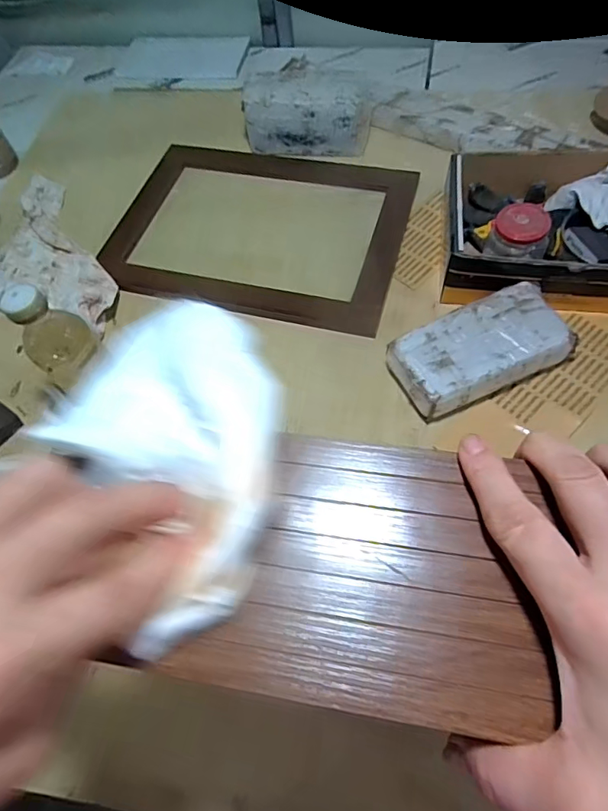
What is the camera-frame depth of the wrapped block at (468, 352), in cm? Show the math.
Edges: (400, 387), (557, 313)
True size across the line of sight ~ 22.1 cm
Size in the image = sqrt((557 - 400)**2 + (387 - 313)**2) = 174 px
Focal length ~ 490 px
Distance from the camera = focal length * true size / size in the image = 490 * 22.1 / 174 = 62.2 cm
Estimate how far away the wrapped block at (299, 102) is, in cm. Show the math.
Edges: (242, 108), (372, 108)
True size across the line of sight ~ 23.3 cm
Size in the image = 372 - 242 = 130 px
Distance from the camera = focal length * true size / size in the image = 490 * 23.3 / 130 = 87.8 cm
